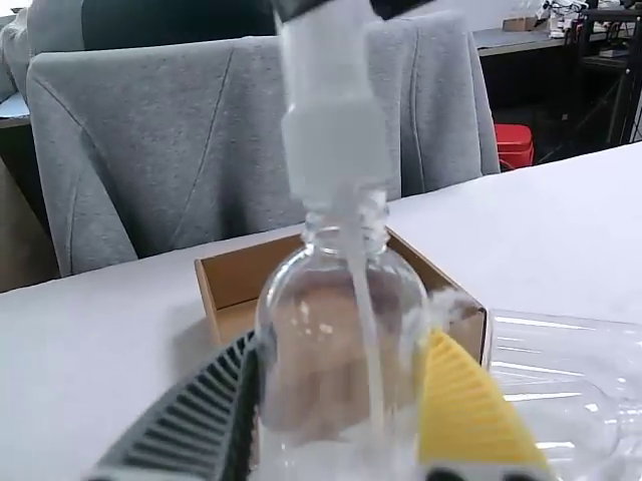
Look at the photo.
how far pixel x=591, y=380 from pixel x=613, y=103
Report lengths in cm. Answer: Roughly 187 centimetres
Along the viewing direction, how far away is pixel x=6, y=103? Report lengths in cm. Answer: Roughly 134 centimetres
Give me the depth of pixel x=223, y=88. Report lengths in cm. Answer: Roughly 43 centimetres
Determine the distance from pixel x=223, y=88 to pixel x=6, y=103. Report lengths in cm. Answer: Roughly 127 centimetres
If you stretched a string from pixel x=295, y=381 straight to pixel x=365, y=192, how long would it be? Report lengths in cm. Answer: Roughly 5 centimetres
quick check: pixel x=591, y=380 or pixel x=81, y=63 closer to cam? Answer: Pixel x=591, y=380
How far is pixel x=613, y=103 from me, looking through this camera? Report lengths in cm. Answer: Roughly 176 centimetres
